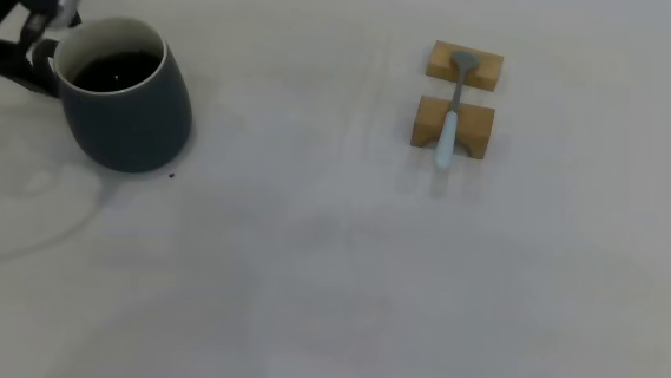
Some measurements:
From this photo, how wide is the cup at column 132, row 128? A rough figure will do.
9 cm.
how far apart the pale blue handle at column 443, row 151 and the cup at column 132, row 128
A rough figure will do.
23 cm.
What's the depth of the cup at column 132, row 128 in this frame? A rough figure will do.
52 cm.
